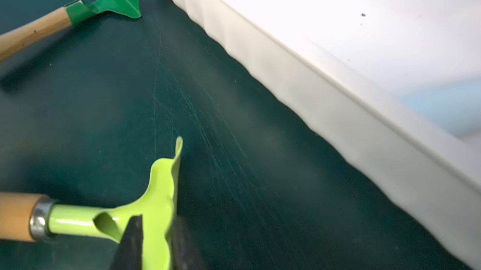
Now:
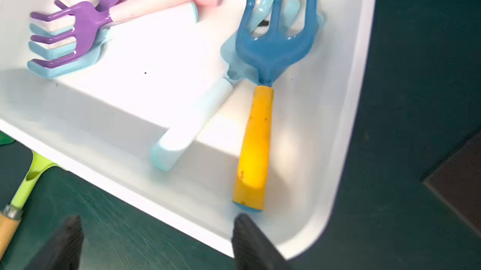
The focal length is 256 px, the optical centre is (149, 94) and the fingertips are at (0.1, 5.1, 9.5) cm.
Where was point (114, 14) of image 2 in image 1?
out of view
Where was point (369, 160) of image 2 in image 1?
out of view
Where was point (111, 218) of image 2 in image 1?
[236, 174]
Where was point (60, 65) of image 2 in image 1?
out of view
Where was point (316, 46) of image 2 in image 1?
out of view
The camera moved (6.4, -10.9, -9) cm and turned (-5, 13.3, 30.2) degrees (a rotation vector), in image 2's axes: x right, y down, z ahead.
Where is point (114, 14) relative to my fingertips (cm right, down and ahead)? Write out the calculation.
Match in image 1: out of view, so can't triangulate
Depth by eye ≈ 30.2 cm
Right of the camera ≈ -4.1 cm
Down from the camera ≈ -8.8 cm
From the fingertips = (right, down, depth) - fingertips = (-4.1, -8.8, 30.2) - (0.1, 5.1, 9.5) = (-4.2, -13.9, 20.7) cm
Would the fingertips close on that exact spot? no
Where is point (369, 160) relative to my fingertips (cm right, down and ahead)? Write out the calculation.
Match in image 1: out of view, so can't triangulate
Depth by eye ≈ 22.6 cm
Right of the camera ≈ 19.5 cm
Down from the camera ≈ 5.4 cm
From the fingertips = (right, down, depth) - fingertips = (19.5, 5.4, 22.6) - (0.1, 5.1, 9.5) = (19.4, 0.3, 13.1) cm
Would the fingertips close on that exact spot? no
